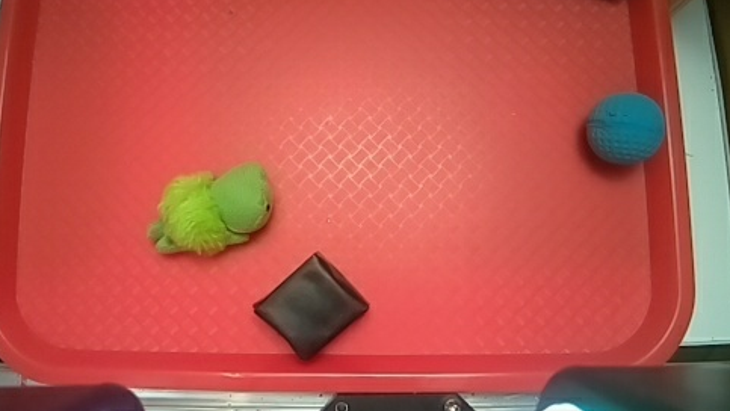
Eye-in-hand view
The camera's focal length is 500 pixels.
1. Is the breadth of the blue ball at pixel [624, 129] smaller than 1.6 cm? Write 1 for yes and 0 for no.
0
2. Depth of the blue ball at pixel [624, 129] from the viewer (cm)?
26.1
